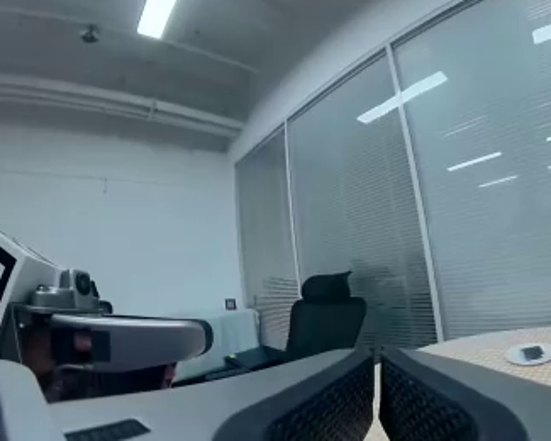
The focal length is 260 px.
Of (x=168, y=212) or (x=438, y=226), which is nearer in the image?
(x=438, y=226)

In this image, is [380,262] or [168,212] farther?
[168,212]

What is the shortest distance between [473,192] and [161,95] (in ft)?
10.512

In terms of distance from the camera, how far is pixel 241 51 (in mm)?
2771

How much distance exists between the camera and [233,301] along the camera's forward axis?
8.916ft

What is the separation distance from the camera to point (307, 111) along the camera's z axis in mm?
1908

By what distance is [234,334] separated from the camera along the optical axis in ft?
7.731

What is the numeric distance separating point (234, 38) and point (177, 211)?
1.918m

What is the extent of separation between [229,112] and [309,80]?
5.153 ft

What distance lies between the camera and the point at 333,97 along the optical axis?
5.501 ft

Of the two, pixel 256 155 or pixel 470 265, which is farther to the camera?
pixel 256 155

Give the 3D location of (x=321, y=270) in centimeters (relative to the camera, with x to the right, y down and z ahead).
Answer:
(29.6, 34.0, 171.5)

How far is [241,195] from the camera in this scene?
2.837m

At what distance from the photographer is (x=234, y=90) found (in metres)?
3.205

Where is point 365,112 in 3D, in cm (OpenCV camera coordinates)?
(50.5, -66.3, 141.9)

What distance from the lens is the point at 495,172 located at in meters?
0.769

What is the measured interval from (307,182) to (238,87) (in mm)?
2012
